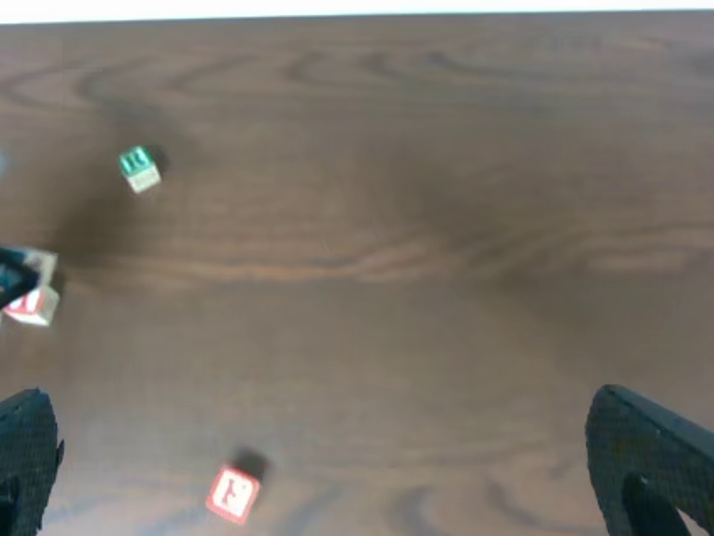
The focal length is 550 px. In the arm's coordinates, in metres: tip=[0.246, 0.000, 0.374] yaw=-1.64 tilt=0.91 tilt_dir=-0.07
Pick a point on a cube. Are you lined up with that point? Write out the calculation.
Cube: pixel (234, 493)
Where the gripper would land if lowered straight down: (315, 498)
Gap right in the picture: about -0.061 m
Gap up in the picture: about 0.003 m
Picture right, in the arm's axes = (cos(yaw), sin(yaw)) = (cos(-1.64), sin(-1.64)) = (-0.069, -0.998)
Picture up, in the arm's axes = (-sin(yaw), cos(yaw)) = (0.998, -0.069)
Move = gap right * picture right + gap up * picture up = -0.061 * (-0.069, -0.998) + 0.003 * (0.998, -0.069) = (0.007, 0.061) m
New position = tip + move = (0.246, 0.000) + (0.007, 0.061) = (0.253, 0.061) m
Distance to move = sqrt(0.007^2 + 0.061^2) = 0.061 m
Lined up (within 0.02 m)? 0.061 >= 0.02, so no
